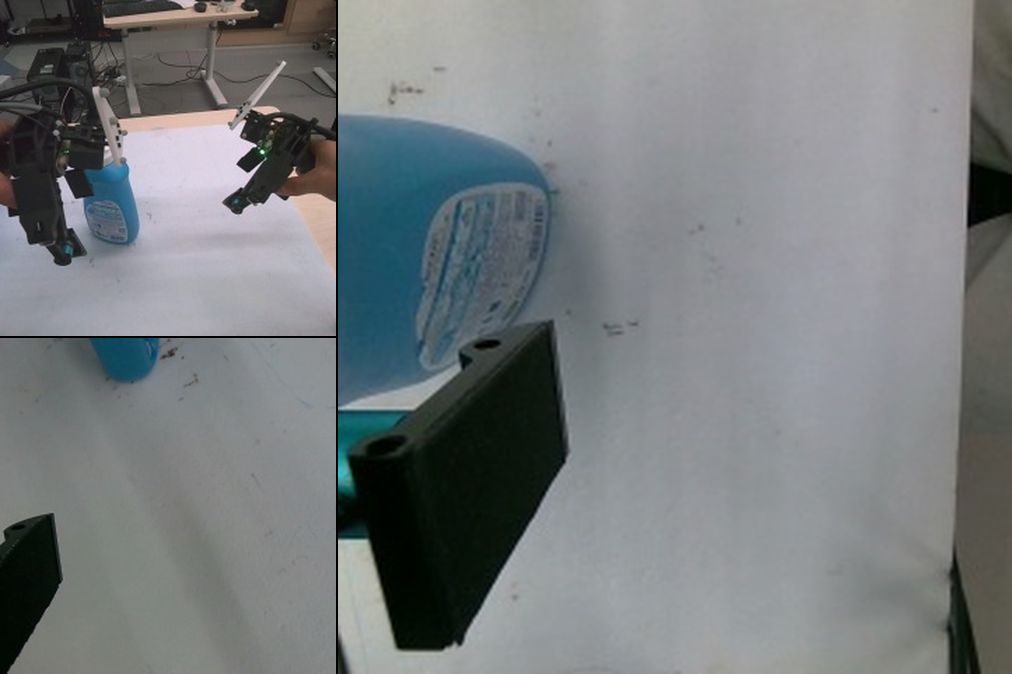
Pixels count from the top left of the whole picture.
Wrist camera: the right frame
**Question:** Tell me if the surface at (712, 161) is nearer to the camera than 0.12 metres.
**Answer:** No.

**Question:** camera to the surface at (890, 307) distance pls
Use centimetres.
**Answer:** 27.0

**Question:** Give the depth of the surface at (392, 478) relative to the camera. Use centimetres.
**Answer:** 6.9

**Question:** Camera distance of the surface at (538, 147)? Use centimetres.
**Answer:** 26.8

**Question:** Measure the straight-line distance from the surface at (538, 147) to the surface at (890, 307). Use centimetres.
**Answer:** 16.9

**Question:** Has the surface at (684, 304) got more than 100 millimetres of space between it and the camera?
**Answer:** Yes.

